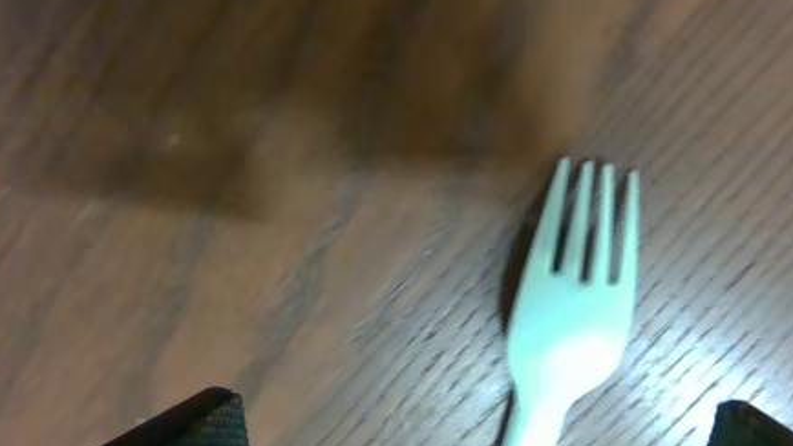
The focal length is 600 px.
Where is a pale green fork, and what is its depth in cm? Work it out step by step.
Location: (570, 326)
Endpoints: (509, 354), (611, 373)
Span in pixels = √((611 - 509)² + (373 - 354)²) = 104 px
True span ≈ 2.3 cm
Distance = focal length × true span / span in pixels = 600 × 2.3 / 104 = 13.3 cm
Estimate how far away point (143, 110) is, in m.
0.12
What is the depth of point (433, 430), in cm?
14.4
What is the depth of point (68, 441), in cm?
14.1
